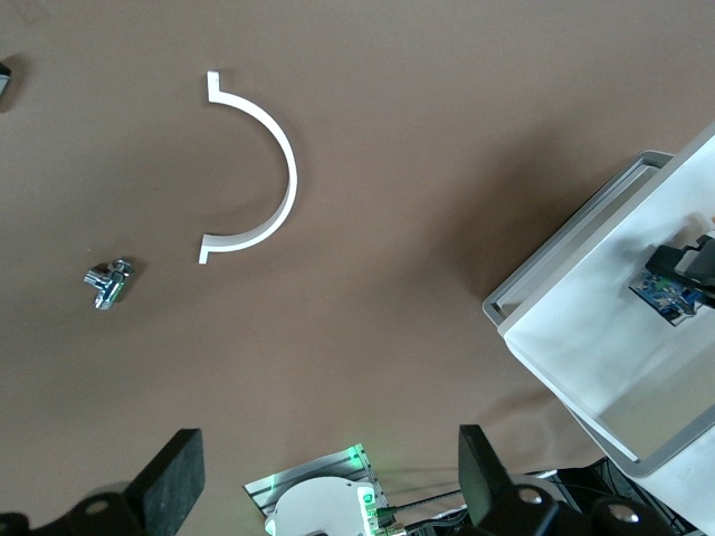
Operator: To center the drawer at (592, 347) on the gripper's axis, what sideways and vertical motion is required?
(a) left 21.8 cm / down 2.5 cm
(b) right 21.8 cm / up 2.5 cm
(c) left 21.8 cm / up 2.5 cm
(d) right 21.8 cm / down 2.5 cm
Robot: (d) right 21.8 cm / down 2.5 cm
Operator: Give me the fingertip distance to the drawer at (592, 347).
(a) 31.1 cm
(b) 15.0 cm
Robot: (a) 31.1 cm
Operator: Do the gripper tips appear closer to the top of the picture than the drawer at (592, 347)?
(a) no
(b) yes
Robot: (a) no
